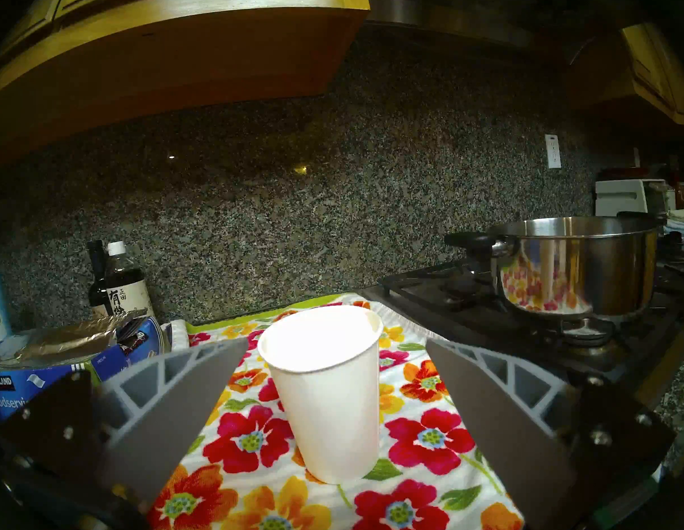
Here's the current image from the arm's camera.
Let me know how far beyond the point at (295,359) the steel pot located at (576,267) sits along the viewing direction. (Unit: cm) Roughly is fine. Answer in JSON.
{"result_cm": 3}
Under 56 centimetres from the camera, the point at (457,301)? Answer in JSON.
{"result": true}
Estimate, in the real 3D scene, the distance from the steel pot located at (576,267) to the point at (457,301). (Unit: cm) Roughly is fine. Answer in JSON.
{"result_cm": 20}
How long would a straight line from the point at (83,145) to the point at (332,455) be? (Unit: cm) Roughly is fine. Answer in JSON.
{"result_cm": 71}
How far would I have to move to get from the point at (314,197) to the point at (295,359) in a straight line? (Unit: cm) Roughly is fine. Answer in JSON.
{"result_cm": 47}
distance from camera to the point at (83,145)? (Unit: cm) Roughly is fine. Answer in JSON.
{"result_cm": 46}
Which is closer to the camera if you compare the point at (314,197) and the point at (404,528)? Answer in JSON.
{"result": "point at (404,528)"}
